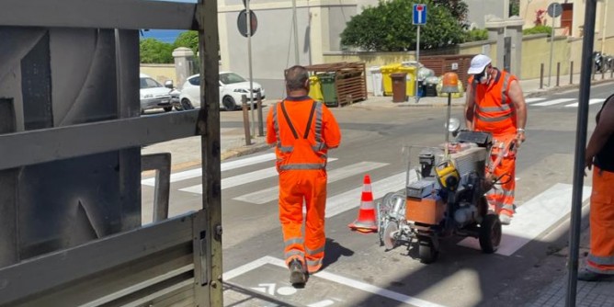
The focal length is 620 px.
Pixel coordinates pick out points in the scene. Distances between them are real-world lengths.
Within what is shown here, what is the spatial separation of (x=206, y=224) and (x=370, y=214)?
4.41 metres

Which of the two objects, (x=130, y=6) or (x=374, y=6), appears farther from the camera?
(x=374, y=6)

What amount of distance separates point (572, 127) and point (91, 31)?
13259 millimetres

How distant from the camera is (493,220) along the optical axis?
5.66 m

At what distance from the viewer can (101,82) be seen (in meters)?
2.03

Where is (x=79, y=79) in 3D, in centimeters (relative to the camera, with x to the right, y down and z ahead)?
(-73, -24, 196)

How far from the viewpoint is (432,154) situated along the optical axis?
18.7ft

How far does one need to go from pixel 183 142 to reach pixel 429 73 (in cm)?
1169

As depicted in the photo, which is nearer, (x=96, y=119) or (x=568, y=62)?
(x=96, y=119)

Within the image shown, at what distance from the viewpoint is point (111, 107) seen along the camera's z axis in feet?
6.77

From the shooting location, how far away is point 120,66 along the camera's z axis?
207 cm

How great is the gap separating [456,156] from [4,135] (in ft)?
14.7

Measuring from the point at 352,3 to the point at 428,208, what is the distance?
22.7m

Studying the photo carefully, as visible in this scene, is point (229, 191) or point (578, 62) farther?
point (578, 62)

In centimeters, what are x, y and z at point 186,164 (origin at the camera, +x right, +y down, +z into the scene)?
(-222, 19, 1128)

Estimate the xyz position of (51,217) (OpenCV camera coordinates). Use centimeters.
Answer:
(-81, 20, 195)

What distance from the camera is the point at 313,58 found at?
26266mm

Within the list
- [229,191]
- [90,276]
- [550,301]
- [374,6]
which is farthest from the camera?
[374,6]

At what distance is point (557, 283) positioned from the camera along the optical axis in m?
5.05

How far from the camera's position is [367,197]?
21.4 ft

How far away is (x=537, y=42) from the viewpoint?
2927 cm

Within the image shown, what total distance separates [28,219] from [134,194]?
0.40 meters

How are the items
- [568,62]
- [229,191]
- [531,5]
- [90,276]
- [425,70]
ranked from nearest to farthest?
1. [90,276]
2. [229,191]
3. [425,70]
4. [568,62]
5. [531,5]
